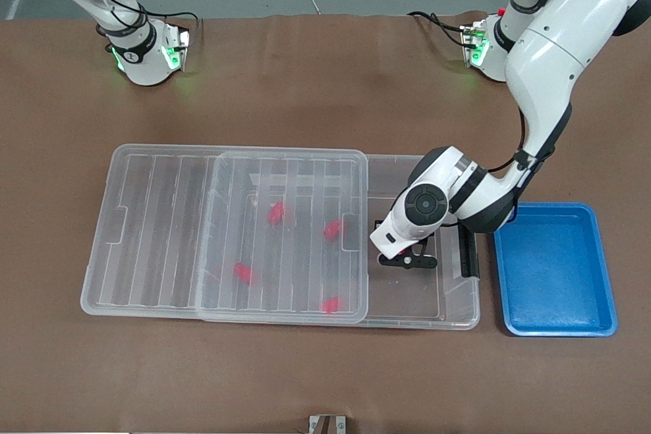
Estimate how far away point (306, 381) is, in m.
1.00
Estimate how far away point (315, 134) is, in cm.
124.1
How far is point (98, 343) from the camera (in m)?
1.04
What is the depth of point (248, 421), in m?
0.98
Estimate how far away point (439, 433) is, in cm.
96.1
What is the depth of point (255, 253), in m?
0.92
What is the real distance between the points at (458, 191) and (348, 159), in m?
0.32
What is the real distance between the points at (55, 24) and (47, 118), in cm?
35.3
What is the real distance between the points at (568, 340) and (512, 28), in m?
0.81
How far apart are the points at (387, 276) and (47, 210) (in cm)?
93.7
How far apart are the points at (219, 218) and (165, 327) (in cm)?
33.1
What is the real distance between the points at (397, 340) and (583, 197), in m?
0.65
